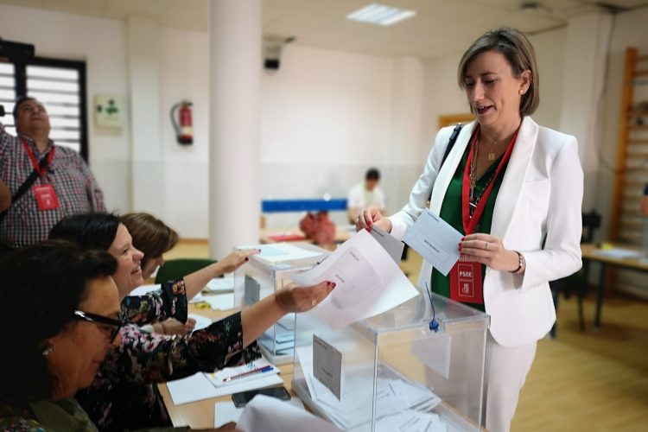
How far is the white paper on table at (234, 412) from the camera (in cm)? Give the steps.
Edge pixels: (213, 417), (299, 399)
Physical size ≈ 22.7 cm
Size in the image = √((299 − 213)² + (417 − 399)²) = 88 px
Focal length ≈ 470 px
Depth = focal length × physical size ÷ size in the image = 470 × 22.7 ÷ 88 = 121.2 cm
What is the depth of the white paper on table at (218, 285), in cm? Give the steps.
Edge pixels: (203, 289), (234, 287)
Physical size ≈ 16.1 cm
Size in the image = √((234 − 203)² + (289 − 287)²) = 31 px
Depth = focal length × physical size ÷ size in the image = 470 × 16.1 ÷ 31 = 244.1 cm
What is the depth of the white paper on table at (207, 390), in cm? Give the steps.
Edge pixels: (170, 394), (277, 373)
Physical size ≈ 31.2 cm
Size in the image = √((277 − 170)² + (394 − 373)²) = 109 px
Depth = focal length × physical size ÷ size in the image = 470 × 31.2 ÷ 109 = 134.5 cm
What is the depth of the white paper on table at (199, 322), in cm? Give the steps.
Edge pixels: (188, 316), (212, 321)
Physical size ≈ 9.7 cm
Size in the image = √((212 − 188)² + (321 − 316)²) = 25 px
Depth = focal length × physical size ÷ size in the image = 470 × 9.7 ÷ 25 = 182.4 cm
